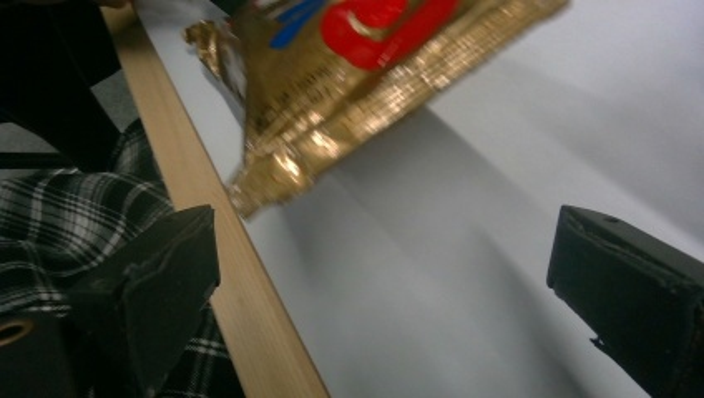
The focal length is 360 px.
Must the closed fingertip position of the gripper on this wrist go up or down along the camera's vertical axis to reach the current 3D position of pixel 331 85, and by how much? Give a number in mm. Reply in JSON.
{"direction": "up", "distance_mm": 42}

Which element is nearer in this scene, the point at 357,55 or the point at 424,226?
the point at 357,55

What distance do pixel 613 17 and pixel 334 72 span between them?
13.7 cm

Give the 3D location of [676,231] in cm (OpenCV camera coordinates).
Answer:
(10.6, 1.1, 11.7)

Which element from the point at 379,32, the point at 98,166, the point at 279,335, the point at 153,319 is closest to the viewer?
the point at 153,319

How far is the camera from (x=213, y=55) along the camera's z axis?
0.657 feet

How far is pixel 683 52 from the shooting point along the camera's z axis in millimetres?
145

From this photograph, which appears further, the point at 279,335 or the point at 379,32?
the point at 279,335

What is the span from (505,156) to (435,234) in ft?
0.141

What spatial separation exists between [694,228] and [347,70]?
12.3 cm

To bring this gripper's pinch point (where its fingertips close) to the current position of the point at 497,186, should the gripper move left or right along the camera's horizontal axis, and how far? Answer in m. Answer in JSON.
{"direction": "right", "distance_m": 0.047}

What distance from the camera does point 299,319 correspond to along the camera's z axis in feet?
0.442

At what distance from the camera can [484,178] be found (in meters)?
0.141

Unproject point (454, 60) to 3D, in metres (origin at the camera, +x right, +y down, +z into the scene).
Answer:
(0.030, -0.040, 0.105)

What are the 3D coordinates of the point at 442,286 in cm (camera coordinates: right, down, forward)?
(3.2, 3.1, 12.7)

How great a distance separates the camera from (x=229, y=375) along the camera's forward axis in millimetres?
167

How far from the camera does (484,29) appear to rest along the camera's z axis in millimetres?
103

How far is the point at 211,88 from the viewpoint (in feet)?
0.672

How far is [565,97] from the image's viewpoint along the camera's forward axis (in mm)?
148

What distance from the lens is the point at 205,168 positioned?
0.598ft

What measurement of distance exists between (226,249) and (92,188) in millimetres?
179

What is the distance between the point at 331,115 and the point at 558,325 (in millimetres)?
98

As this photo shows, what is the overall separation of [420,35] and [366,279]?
8.5 centimetres

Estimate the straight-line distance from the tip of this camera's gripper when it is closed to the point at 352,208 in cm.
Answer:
3.8

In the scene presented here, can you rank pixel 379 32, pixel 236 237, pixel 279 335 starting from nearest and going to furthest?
pixel 379 32 → pixel 279 335 → pixel 236 237

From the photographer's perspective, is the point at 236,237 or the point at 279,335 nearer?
the point at 279,335

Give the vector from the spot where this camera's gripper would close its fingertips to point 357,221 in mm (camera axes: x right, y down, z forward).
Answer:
(-6, 3, 34)
